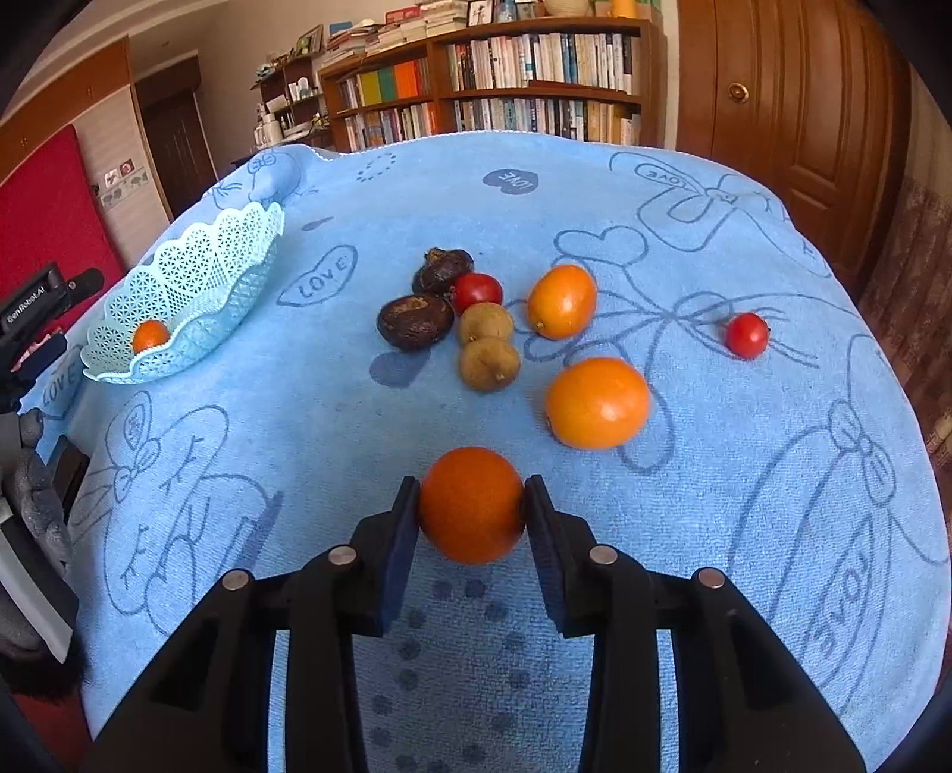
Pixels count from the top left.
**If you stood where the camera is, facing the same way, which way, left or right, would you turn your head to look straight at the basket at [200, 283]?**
Left

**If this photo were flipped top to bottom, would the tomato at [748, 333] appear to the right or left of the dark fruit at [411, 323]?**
Right

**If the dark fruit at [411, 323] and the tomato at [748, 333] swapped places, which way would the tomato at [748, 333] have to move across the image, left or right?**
Left

